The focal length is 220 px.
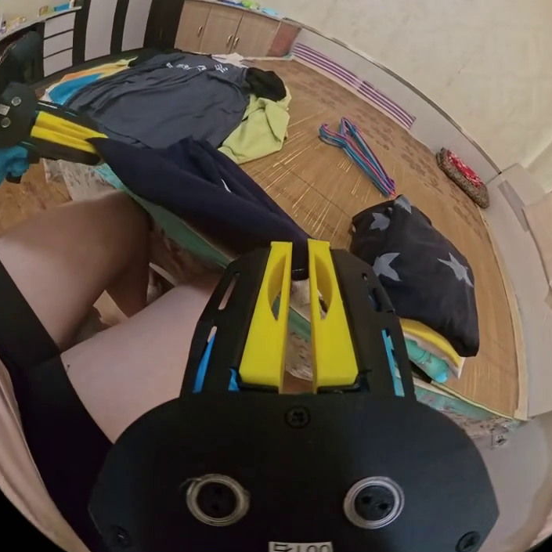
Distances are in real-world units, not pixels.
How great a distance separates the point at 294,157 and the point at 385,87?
1.67m

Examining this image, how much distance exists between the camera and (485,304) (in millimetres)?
657

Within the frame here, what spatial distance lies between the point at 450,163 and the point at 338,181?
5.007ft

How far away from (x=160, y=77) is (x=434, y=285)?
0.90m

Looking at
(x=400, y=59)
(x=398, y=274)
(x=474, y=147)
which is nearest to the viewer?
(x=398, y=274)

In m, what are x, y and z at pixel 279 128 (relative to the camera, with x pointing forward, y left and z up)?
(0.550, -0.003, 0.427)

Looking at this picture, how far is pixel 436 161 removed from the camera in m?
1.37

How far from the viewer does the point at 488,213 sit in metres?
1.27

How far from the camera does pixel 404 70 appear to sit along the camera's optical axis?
3.563 feet

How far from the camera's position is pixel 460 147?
1317 millimetres

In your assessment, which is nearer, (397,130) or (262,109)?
(262,109)

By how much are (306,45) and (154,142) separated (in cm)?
199.4

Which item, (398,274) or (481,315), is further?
(481,315)

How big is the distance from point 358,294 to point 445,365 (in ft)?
1.55

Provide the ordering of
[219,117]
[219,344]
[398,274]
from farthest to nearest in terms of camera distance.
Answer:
[219,117] > [398,274] > [219,344]

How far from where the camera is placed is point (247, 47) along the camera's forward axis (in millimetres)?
1153

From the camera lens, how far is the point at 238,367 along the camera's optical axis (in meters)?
0.07

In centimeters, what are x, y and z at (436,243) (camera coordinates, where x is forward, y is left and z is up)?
(35.4, -31.2, 5.5)

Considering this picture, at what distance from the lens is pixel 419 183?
91.8 cm

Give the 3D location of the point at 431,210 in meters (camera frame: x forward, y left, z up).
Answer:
(0.815, -0.708, 0.281)

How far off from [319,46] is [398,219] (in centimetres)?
203.8

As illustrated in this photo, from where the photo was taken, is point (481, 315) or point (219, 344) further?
point (481, 315)

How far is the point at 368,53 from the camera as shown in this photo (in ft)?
3.62
